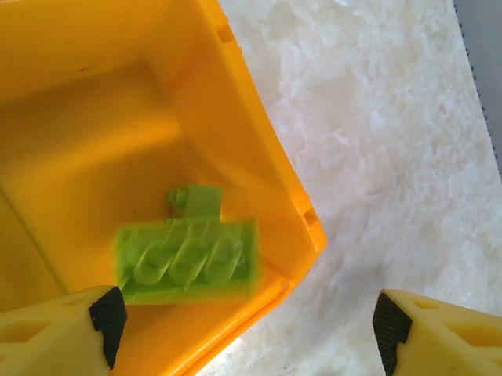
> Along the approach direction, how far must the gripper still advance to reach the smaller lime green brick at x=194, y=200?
75 millimeters
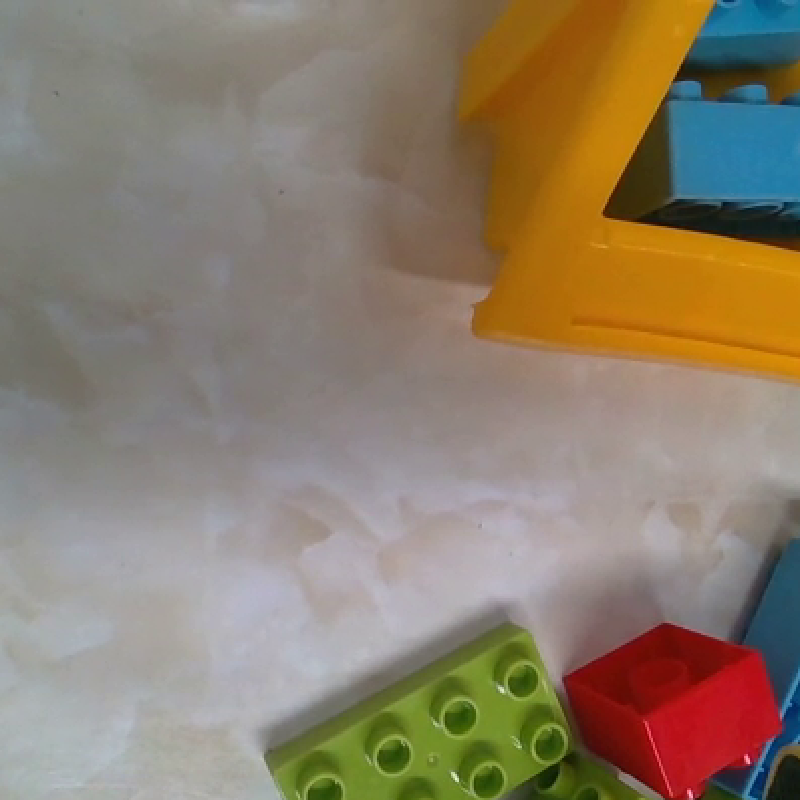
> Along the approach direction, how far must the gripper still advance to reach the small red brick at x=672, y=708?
56 millimeters
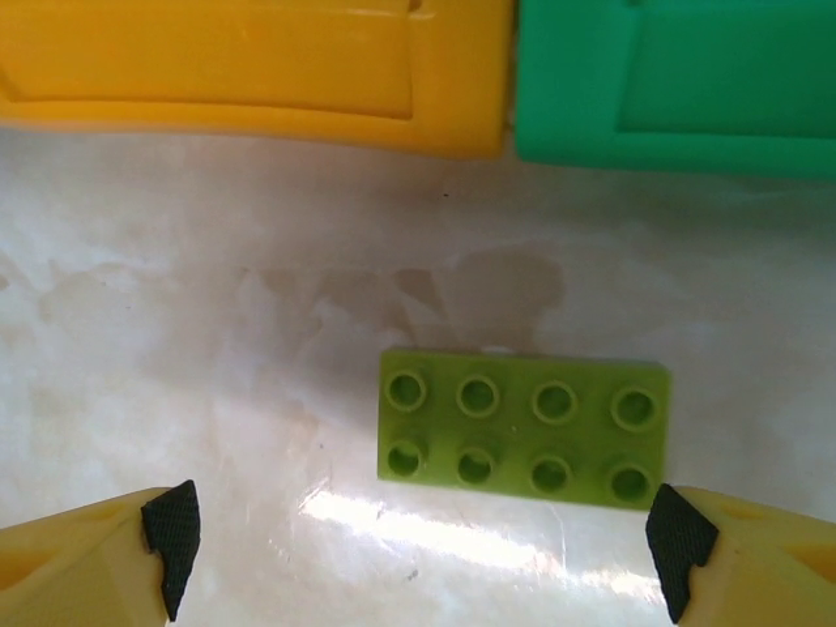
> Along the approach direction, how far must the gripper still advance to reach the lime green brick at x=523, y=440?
24 millimeters
